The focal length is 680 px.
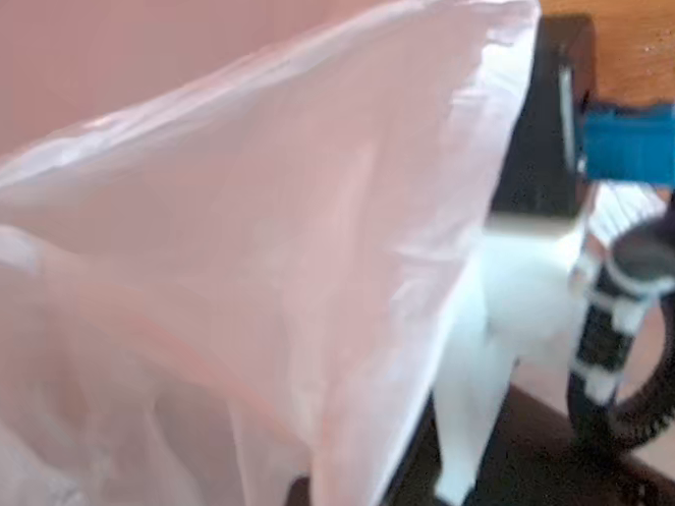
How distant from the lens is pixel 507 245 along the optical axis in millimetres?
129

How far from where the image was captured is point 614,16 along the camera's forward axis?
1.365ft

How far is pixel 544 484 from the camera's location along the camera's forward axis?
16.6cm

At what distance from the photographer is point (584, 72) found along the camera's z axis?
0.125 metres

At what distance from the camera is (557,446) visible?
172mm

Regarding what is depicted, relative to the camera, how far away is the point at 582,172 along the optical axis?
0.405 feet

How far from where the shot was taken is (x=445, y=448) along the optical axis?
15.8 centimetres

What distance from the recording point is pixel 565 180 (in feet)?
0.394

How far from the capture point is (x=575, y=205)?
0.121 m
